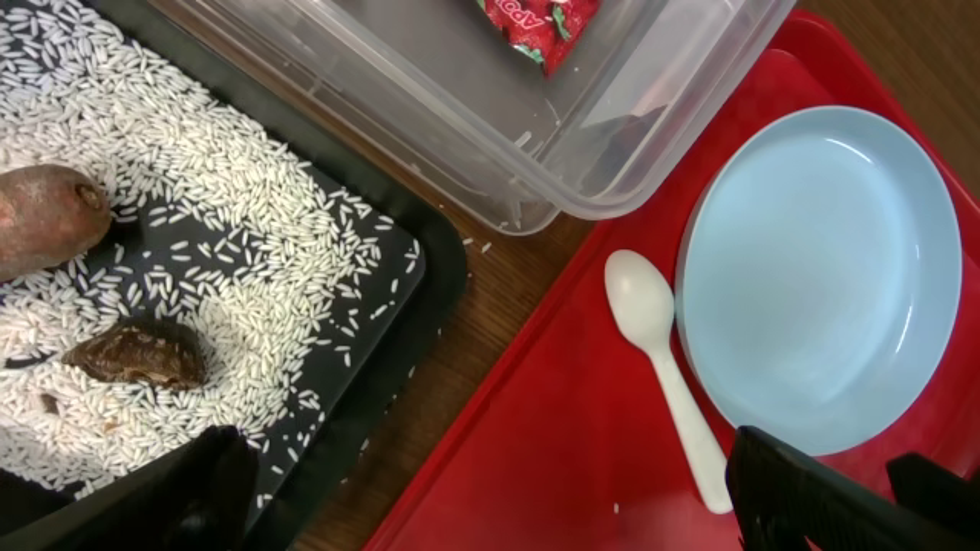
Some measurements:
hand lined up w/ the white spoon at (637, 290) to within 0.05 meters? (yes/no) No.
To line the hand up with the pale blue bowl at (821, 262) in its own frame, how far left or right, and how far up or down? It's 0.186 meters right and 0.042 meters down.
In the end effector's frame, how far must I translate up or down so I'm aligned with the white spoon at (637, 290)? It's 0.040 meters down in the gripper's frame.
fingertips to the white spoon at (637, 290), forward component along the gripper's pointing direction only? That'd be 0.144 meters.
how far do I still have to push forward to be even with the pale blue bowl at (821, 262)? That'd be 0.183 meters.
